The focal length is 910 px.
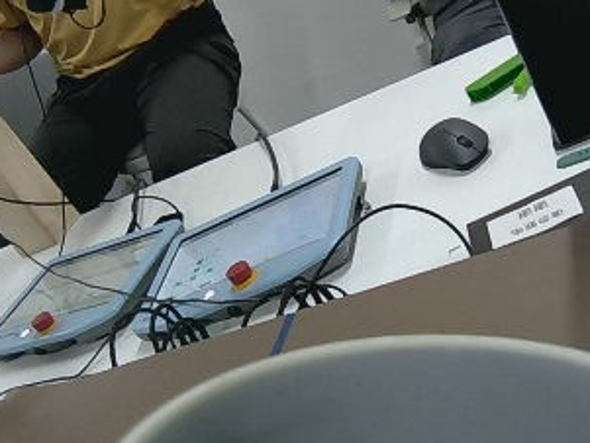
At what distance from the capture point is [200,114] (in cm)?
178.4

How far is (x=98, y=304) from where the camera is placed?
1233 millimetres

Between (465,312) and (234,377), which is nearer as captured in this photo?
(234,377)

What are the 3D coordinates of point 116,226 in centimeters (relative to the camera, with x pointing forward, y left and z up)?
(155.3, 30.0, -0.9)

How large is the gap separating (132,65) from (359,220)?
1.03 m

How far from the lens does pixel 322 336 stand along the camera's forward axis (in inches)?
28.44

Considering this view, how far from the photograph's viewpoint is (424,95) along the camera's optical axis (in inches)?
51.22

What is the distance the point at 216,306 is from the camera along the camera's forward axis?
1039mm

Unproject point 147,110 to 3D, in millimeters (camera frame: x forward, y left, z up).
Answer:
(1845, 292, 221)

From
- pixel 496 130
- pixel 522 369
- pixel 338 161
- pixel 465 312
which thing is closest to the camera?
pixel 522 369

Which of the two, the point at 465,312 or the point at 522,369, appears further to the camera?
the point at 465,312

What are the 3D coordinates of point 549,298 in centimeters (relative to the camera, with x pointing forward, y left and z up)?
(60.3, -17.2, -5.2)

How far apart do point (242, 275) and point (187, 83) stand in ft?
2.96

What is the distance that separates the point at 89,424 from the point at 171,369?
0.09m

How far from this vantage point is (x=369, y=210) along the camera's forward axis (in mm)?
1088

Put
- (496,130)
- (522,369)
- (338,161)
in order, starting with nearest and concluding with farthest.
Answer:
(522,369)
(496,130)
(338,161)

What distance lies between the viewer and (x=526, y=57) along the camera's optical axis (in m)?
0.65

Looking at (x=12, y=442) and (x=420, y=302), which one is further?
(x=12, y=442)

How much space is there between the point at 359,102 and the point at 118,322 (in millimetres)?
511

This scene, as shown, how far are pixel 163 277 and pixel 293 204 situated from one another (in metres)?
0.20

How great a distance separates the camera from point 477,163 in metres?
1.04

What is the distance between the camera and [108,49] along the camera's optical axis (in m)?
1.97

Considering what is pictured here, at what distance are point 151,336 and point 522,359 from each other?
975 millimetres
